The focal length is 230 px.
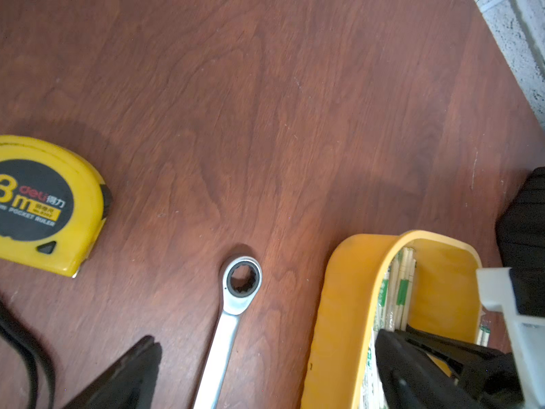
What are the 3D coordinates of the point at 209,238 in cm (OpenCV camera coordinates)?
(-4.6, 2.3, 16.6)

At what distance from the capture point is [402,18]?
0.251m

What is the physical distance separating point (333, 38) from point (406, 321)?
0.936ft

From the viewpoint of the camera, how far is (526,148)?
413 mm

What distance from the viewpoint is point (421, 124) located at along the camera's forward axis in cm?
27.4

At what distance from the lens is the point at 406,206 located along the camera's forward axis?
0.875ft

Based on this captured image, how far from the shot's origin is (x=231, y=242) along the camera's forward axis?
0.568 feet

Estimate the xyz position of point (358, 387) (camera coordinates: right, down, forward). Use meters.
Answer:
(0.057, 0.114, 0.151)

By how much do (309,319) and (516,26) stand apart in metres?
0.520

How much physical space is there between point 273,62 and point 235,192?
10.2cm

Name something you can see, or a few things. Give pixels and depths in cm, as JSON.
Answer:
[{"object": "yellow tape measure", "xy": [19, 202], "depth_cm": 10.1}, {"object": "silver wrench", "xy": [231, 307], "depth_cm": 16.5}]

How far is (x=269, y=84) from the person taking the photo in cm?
18.3

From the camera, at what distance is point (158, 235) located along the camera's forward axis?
5.92 inches

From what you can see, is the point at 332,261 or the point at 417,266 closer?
the point at 332,261

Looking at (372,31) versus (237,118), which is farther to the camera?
(372,31)

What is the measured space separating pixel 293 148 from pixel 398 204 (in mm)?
147

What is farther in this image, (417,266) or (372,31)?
(417,266)

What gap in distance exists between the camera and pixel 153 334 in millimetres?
151
